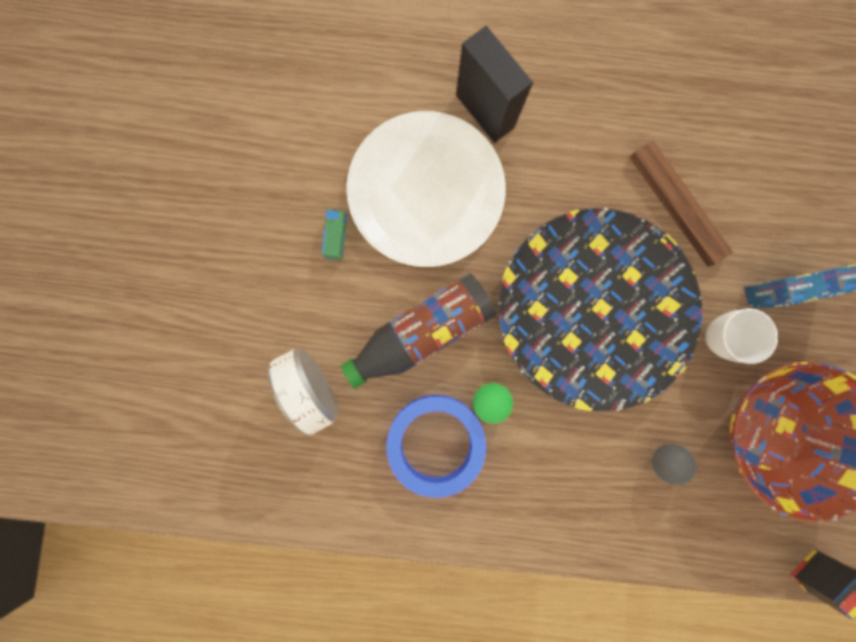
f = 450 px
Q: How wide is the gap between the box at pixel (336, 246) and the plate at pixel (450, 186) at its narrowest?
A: 0.6 cm
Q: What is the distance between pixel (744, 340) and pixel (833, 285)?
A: 9.5 cm
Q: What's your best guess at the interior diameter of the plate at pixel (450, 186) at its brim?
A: 17.3 cm
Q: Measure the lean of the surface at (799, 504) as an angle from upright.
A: 29°
